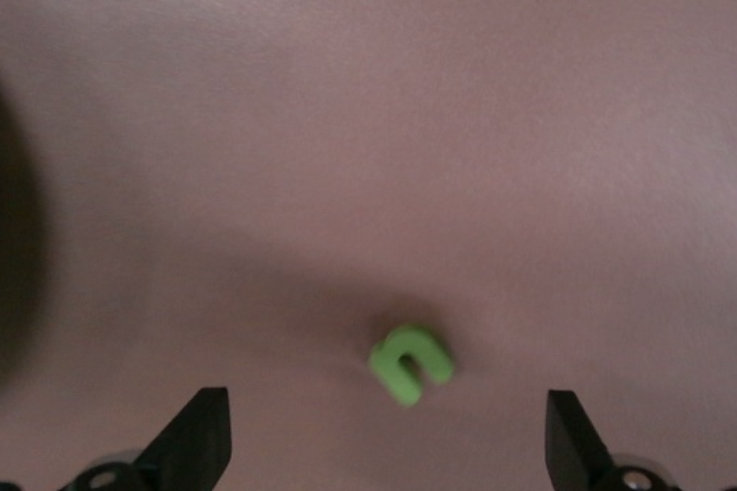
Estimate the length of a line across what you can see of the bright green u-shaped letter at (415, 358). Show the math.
Physical size ≈ 2.6 cm
Endpoints: (384, 385), (438, 340)
Size in pixels = √((438 − 384)² + (385 − 340)²) = 70 px
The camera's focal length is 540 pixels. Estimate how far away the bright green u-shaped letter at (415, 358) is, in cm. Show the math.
Distance = focal length × physical size / size in pixels = 540 × 2.6 / 70 = 20.1 cm
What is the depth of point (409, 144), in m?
0.185
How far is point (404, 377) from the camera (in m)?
0.192
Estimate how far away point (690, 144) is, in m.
0.184
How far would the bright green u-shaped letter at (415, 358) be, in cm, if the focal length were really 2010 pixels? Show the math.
Distance = focal length × physical size / size in pixels = 2010 × 2.6 / 70 = 74.7 cm
